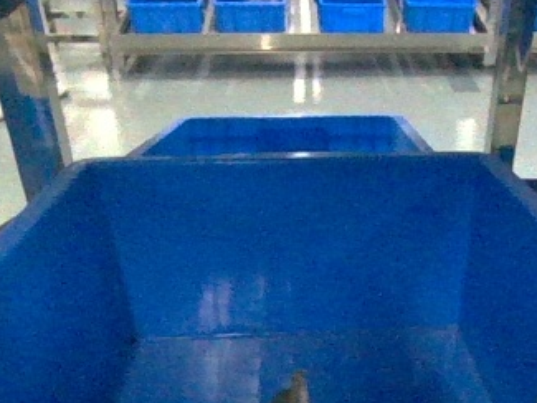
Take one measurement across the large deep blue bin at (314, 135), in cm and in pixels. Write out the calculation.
True size ≈ 34.4 cm
Endpoints: (152, 137), (418, 134)
Apparent size = sqrt((418 - 152)^2 + (137 - 134)^2) = 266 px
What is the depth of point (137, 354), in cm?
60.1
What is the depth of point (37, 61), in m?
0.859
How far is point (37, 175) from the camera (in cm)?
94.5
